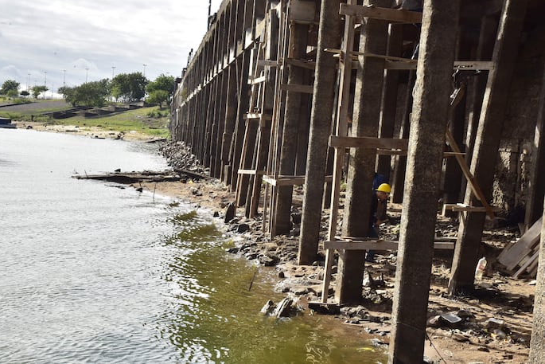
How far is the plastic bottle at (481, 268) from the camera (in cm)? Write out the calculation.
Endpoints: (483, 256), (479, 280)
True size ~ 38.1 cm
Apparent size = sqrt((483 - 479)**2 + (280 - 256)**2) = 24 px
Focal length ~ 560 px
Depth = focal length * true size / apparent size = 560 * 38.1 / 24 = 889.0 cm
